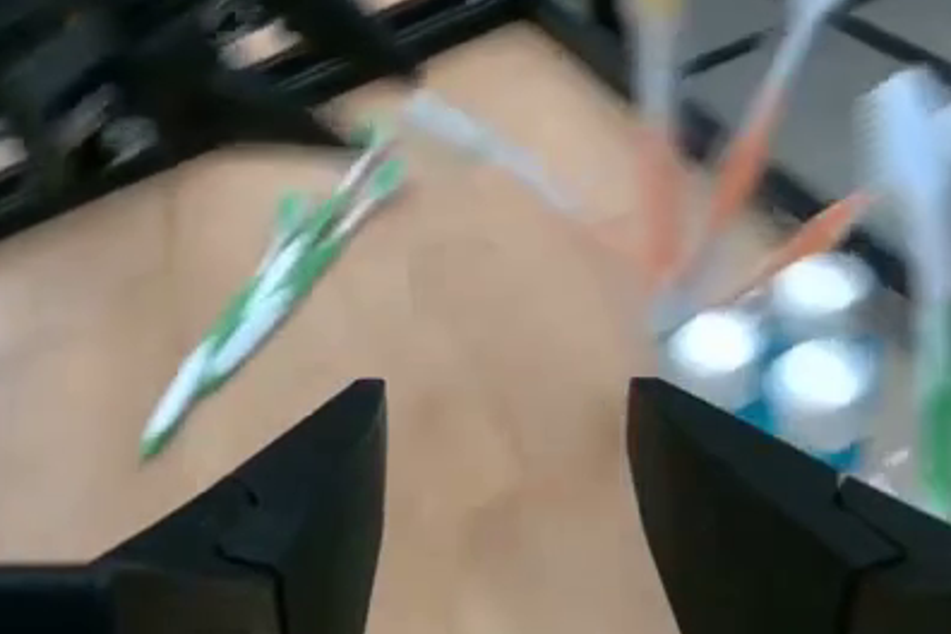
How far is the station at pixel [812, 368] displaced sideways from the gripper fingers, in cm? Tell me briefly. That's 8.9 cm to the right.
With 6 cm more along my pointing direction, would I still be short of the station at pixel [812, 368]? Reply YES or NO. YES
